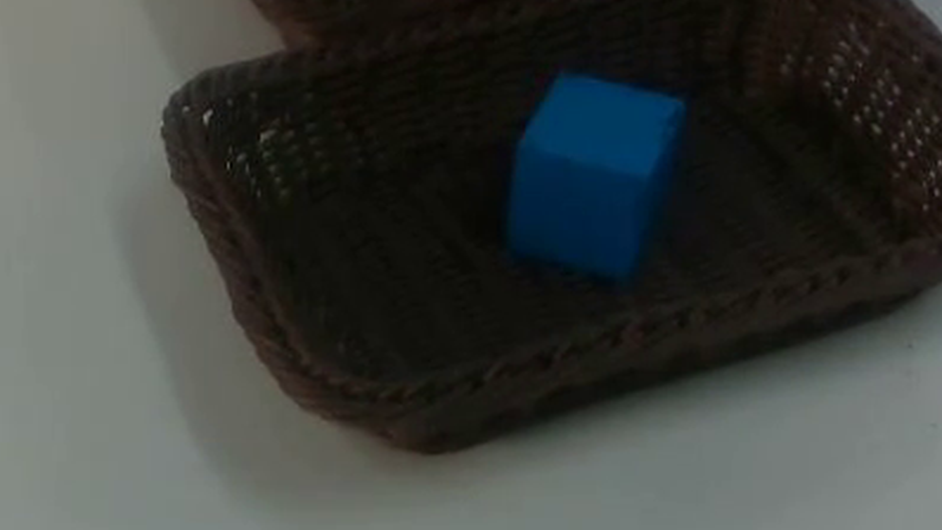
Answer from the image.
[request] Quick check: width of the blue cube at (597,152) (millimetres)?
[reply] 54 mm.
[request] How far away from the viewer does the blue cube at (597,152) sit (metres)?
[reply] 0.516 m.
